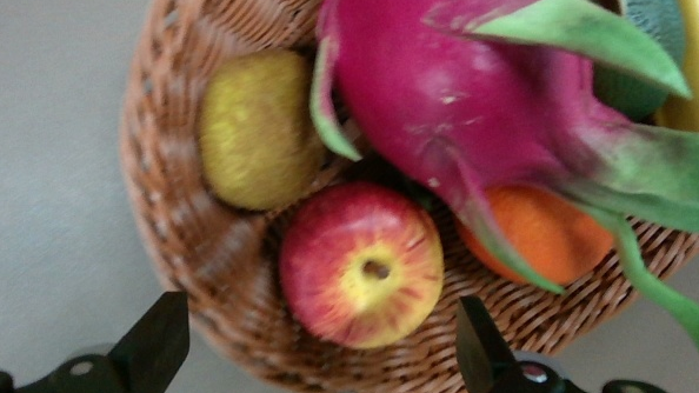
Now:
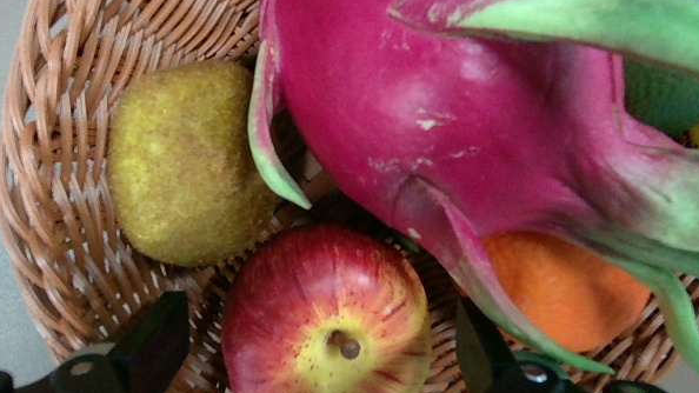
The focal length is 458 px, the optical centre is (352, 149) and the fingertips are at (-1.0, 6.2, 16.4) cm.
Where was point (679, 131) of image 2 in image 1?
[641, 114]
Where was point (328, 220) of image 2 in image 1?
[363, 178]
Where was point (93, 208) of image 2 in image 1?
[187, 161]
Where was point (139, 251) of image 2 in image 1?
[220, 196]
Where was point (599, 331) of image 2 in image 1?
[572, 266]
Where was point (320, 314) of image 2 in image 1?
[360, 244]
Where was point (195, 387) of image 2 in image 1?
[259, 300]
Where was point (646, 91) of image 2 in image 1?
[614, 83]
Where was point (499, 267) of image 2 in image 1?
[495, 216]
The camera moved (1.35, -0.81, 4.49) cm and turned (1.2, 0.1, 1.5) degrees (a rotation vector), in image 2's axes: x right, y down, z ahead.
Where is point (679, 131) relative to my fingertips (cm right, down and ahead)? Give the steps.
Match in image 1: (641, 114)
Lens distortion: small
Without the rotation = (641, 114) rotated by (-1.2, -0.1, -1.5) degrees = (639, 116)
Disparity in x = 639 − 679 = -40 px
Pixels from centre = 639 − 352 = 287 px
Depth = (focal length × move right − pixels from centre × move ahead) ÷ disparity = (458 × 1.35 − 287 × 4.49) ÷ (-40) = (618.3 − 1288.63) ÷ (-40) = -670.33 ÷ (-40) = 16.8 cm
Right of the camera ≈ 12.2 cm
Down from the camera ≈ -0.7 cm
Offset = (right, down, depth) − fingertips = (12.2, -0.7, 16.8) − (-1.0, 6.2, 16.4) = (13.2, -6.9, 0.4) cm
If I closed now, would that point be between the fingertips? no
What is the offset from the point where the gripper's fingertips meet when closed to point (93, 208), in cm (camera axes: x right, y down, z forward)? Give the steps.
Match in image 1: (187, 161)
Lens distortion: small
Without the rotation = (187, 161) rotated by (-1.2, -0.1, -1.5) degrees = (186, 175)
Disparity in x = 186 − 93 = 93 px
Pixels from centre = 186 − 352 = -166 px
Depth = (focal length × move right − pixels from centre × move ahead) ÷ disparity = (458 × 1.35 − (-166) × 4.49) ÷ 93 = (618.3 − (-745.34)) ÷ 93 = 1363.64 ÷ 93 = 14.7 cm
Right of the camera = (x − centre x) × depth ÷ focal length = (93 − 352) × 14.7 ÷ 458 = -8.3 cm
Down from the camera = (y − centre y) × depth ÷ focal length = (208 − 149) × 14.7 ÷ 458 = 1.9 cm
Offset = (right, down, depth) − fingertips = (-8.3, 1.9, 14.7) − (-1.0, 6.2, 16.4) = (-7.3, -4.3, -1.7) cm
If I closed now, would that point be between the fingertips? no
